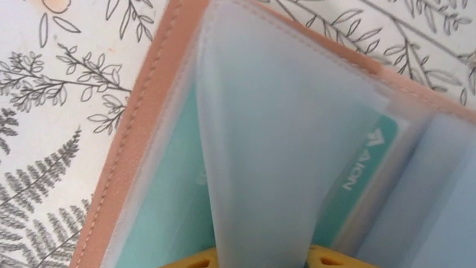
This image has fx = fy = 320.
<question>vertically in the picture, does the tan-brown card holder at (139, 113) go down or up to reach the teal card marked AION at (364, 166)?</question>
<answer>Down</answer>
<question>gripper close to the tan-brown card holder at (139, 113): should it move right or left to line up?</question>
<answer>Left</answer>
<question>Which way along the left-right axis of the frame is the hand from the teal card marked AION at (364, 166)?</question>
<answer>Left</answer>
